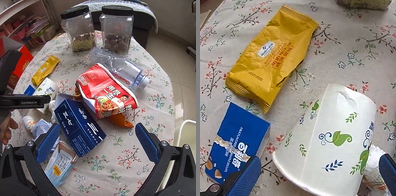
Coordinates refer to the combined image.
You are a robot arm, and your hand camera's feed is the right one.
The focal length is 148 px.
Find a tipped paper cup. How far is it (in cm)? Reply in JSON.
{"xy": [330, 144], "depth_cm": 9.8}
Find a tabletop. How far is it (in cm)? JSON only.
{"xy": [347, 54], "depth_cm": 16.5}
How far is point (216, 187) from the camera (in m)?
0.062
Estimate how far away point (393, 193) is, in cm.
8.1
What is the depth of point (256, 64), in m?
0.150
